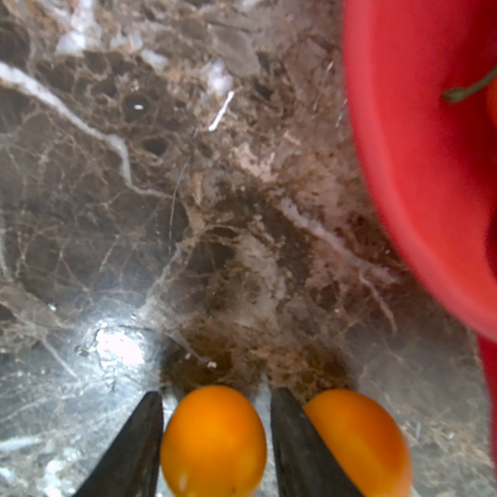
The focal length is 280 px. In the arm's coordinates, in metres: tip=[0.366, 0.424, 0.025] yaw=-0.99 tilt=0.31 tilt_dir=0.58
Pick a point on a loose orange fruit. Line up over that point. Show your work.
Loose orange fruit: pixel (213, 442)
Where the gripper would land: (218, 406)
Gap right in the image ≈ -0.001 m
Gap up in the image ≈ 0.003 m
Image right, in the arm's axes = (cos(yaw), sin(yaw)) = (cos(-0.99), sin(-0.99)) = (0.549, -0.836)
Image up, in the arm's axes = (-sin(yaw), cos(yaw)) = (0.836, 0.549)
Move = gap right × image right + gap up × image up = -0.001 × (0.549, -0.836) + 0.003 × (0.836, 0.549) = (0.002, 0.002) m
Goal = tip + move = (0.366, 0.424) + (0.002, 0.002) = (0.368, 0.426) m
Length of the move = √(0.002² + 0.002²) = 0.003 m
Lined up before the move (within 0.02 m)? 0.003 < 0.02, so yes
